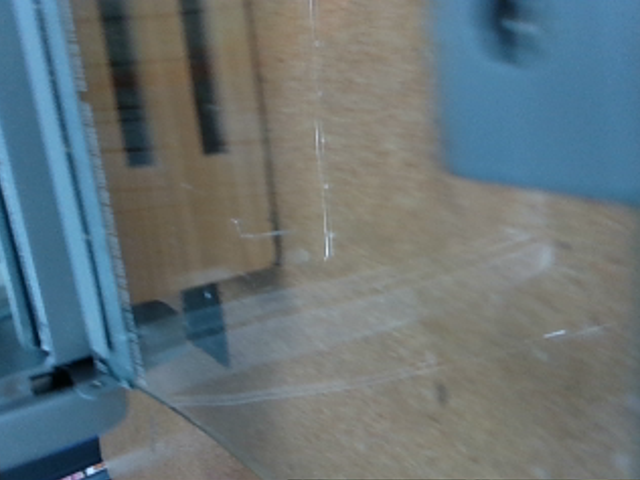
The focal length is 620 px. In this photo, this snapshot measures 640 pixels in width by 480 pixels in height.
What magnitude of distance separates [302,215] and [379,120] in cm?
5.7

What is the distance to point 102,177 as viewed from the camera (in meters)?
0.180

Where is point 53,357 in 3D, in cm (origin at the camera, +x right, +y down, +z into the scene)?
(-8.4, 3.7, 19.7)

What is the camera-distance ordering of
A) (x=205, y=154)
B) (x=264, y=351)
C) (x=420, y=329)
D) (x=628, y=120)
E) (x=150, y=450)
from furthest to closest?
(x=150, y=450) > (x=264, y=351) > (x=205, y=154) > (x=420, y=329) > (x=628, y=120)

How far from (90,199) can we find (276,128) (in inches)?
2.59

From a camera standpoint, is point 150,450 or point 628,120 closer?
point 628,120

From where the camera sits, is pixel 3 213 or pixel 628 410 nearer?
pixel 628 410

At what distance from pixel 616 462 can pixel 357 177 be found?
0.097 m

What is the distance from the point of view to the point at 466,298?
153 millimetres

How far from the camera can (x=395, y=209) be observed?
0.168m

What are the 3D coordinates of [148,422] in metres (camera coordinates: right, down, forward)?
(-0.137, 0.146, 0.502)

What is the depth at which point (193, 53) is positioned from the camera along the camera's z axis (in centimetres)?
20.0

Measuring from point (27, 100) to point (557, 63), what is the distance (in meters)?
0.168

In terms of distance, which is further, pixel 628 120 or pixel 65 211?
pixel 65 211

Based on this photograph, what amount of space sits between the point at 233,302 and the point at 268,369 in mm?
34

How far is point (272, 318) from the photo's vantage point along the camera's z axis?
252 millimetres

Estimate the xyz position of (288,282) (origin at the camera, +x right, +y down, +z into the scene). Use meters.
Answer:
(-0.012, 0.016, 0.233)

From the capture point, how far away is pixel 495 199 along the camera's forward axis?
0.452ft

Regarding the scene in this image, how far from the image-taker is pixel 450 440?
17.2cm

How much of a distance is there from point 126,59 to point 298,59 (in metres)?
0.052

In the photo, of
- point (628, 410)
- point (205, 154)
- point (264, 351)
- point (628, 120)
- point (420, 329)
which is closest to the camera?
point (628, 120)

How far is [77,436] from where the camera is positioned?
0.197 m

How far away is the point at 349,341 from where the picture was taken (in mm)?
206
